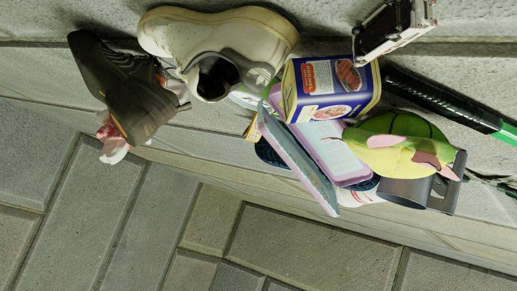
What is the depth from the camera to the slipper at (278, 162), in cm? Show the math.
Edge pixels: (261, 137), (357, 190)
Real size across the line of sight ~ 19.9 cm
Size in pixels = sqrt((357 - 261)**2 + (190 - 137)**2) = 110 px
Focal length ~ 460 px
Depth = focal length * real size / size in pixels = 460 * 19.9 / 110 = 83.2 cm
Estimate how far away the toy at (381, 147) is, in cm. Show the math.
Edge pixels: (323, 139), (451, 145)
Real size across the line of sight ~ 16.4 cm
Size in pixels = sqrt((451 - 323)**2 + (145 - 139)**2) = 128 px
Depth = focal length * real size / size in pixels = 460 * 16.4 / 128 = 58.9 cm
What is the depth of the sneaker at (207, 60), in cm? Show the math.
Edge pixels: (137, 39), (299, 37)
Real size across the line of sight ~ 18.9 cm
Size in pixels = sqrt((299 - 137)**2 + (39 - 37)**2) = 162 px
Depth = focal length * real size / size in pixels = 460 * 18.9 / 162 = 53.7 cm
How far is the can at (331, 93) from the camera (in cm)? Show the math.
Edge pixels: (281, 91), (381, 83)
Real size across the line of sight ~ 11.4 cm
Size in pixels = sqrt((381 - 281)**2 + (91 - 83)**2) = 100 px
Depth = focal length * real size / size in pixels = 460 * 11.4 / 100 = 52.4 cm
